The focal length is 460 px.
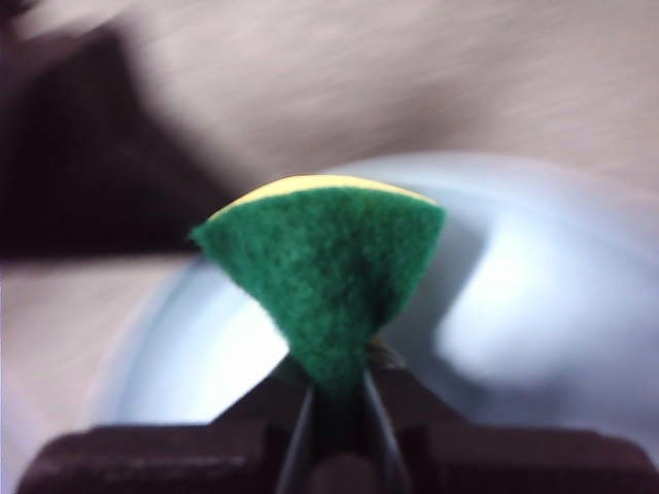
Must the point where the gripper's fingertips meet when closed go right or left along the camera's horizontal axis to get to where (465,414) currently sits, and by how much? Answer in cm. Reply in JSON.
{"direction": "right", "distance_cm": 6.3}

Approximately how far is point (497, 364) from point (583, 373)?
40 mm

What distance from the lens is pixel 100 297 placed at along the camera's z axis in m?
0.311

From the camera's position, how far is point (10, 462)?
278mm

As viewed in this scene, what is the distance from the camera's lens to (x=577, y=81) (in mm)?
297

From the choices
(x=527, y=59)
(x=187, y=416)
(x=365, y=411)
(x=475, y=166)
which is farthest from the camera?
(x=527, y=59)

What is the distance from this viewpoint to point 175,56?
1.294 feet

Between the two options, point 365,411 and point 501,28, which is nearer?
point 365,411

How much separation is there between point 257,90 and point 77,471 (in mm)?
337

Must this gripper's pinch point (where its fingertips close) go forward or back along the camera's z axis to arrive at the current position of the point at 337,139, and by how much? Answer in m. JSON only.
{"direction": "forward", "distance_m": 0.182}

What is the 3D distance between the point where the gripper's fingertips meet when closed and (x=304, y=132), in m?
0.220

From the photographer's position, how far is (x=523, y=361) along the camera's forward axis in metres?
0.235

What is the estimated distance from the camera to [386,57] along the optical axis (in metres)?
0.339

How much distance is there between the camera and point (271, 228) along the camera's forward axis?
10.2 cm

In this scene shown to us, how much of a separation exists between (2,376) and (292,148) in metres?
0.243

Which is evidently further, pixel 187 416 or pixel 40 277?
pixel 40 277

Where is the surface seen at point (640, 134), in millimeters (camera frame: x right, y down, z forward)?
(178, -65, 273)

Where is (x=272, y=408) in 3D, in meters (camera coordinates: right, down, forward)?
(-0.012, 0.030, 0.085)

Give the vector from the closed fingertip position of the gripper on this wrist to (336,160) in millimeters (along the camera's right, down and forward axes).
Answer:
(-1, -83, 175)

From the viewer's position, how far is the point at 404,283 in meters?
0.110

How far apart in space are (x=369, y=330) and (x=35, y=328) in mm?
298

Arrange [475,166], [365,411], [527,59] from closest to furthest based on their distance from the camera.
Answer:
[365,411] → [475,166] → [527,59]

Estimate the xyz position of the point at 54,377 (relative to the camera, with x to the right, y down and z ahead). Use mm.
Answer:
(-179, 83, 295)

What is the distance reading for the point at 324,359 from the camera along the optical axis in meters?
0.099

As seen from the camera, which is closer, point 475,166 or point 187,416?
point 187,416

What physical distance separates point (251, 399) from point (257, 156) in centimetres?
25.9

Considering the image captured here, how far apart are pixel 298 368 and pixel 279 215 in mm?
34
